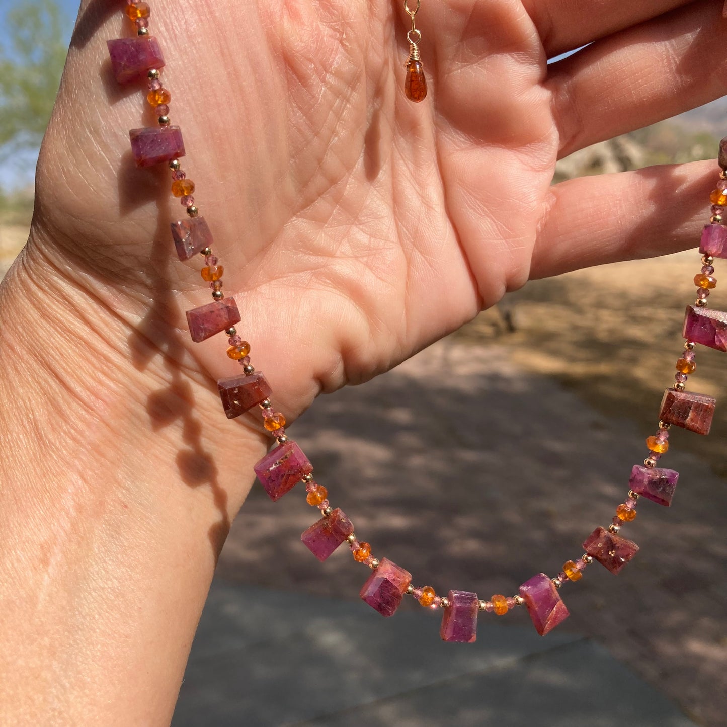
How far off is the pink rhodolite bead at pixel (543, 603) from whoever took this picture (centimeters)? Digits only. 22.3
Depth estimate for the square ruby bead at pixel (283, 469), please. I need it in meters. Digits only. 0.210
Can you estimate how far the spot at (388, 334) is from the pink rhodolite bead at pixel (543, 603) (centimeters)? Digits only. 6.7
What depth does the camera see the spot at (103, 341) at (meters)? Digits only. 0.205
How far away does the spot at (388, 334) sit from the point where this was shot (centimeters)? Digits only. 22.8
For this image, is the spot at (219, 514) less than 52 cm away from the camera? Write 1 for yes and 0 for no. 1
